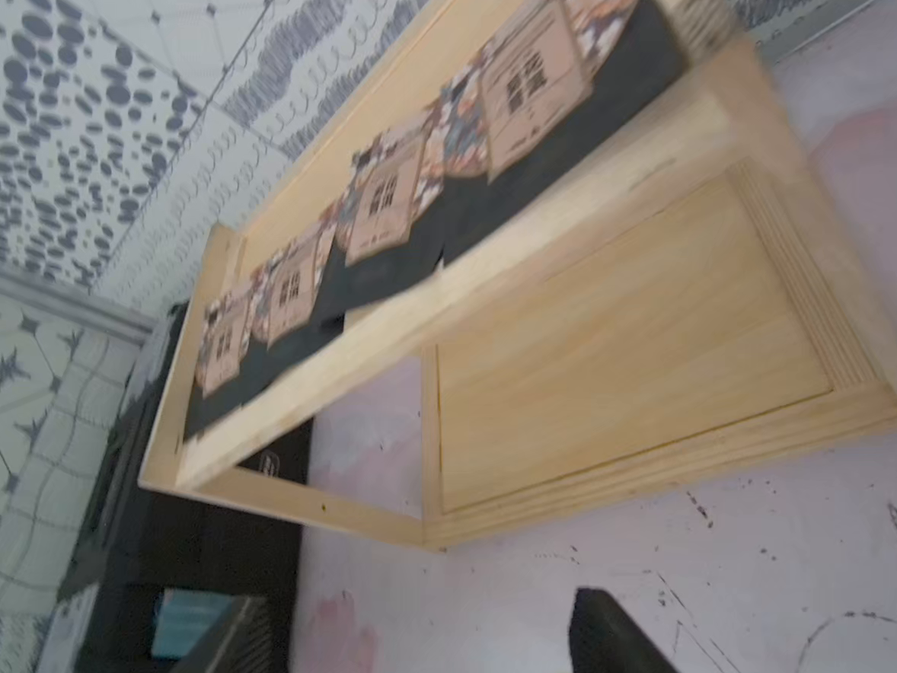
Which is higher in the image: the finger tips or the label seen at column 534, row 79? The label seen at column 534, row 79 is higher in the image.
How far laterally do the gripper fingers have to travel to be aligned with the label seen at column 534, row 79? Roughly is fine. Looks like 4 cm right.
